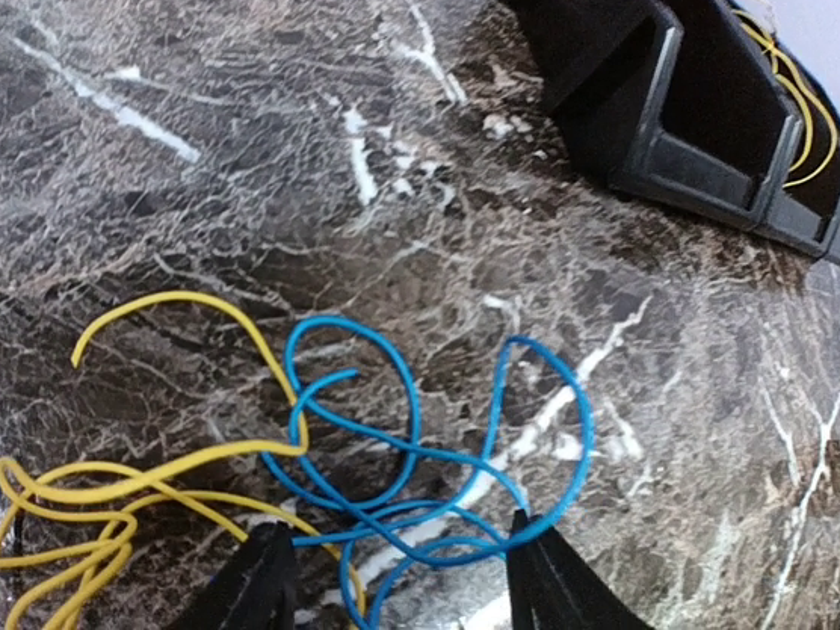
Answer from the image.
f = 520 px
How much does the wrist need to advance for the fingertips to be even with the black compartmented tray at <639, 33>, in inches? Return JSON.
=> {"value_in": 5.1}
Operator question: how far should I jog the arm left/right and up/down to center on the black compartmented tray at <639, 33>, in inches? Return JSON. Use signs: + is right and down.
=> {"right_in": 3.7, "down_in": -4.0}
